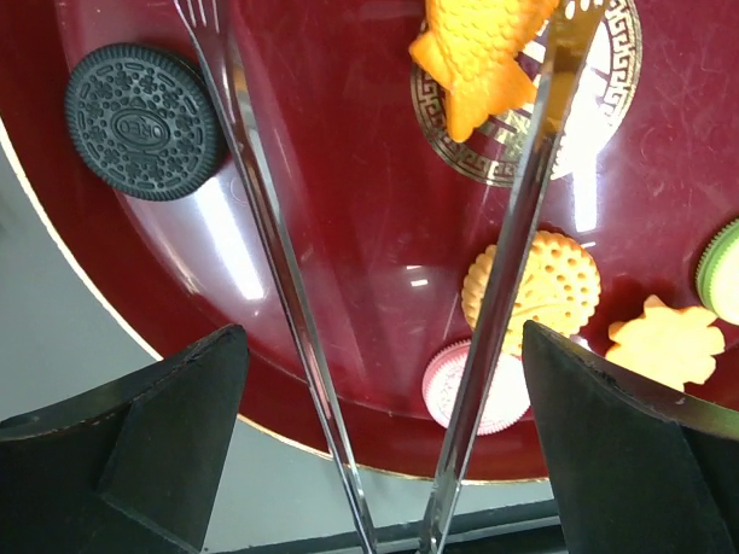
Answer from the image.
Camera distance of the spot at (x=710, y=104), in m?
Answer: 0.15 m.
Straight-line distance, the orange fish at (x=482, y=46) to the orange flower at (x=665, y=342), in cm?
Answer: 12 cm.
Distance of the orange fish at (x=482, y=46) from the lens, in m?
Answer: 0.12 m.
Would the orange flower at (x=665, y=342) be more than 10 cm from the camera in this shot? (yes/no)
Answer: Yes.
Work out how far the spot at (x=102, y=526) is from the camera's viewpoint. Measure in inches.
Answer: 3 in.
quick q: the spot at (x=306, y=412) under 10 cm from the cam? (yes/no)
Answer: No.
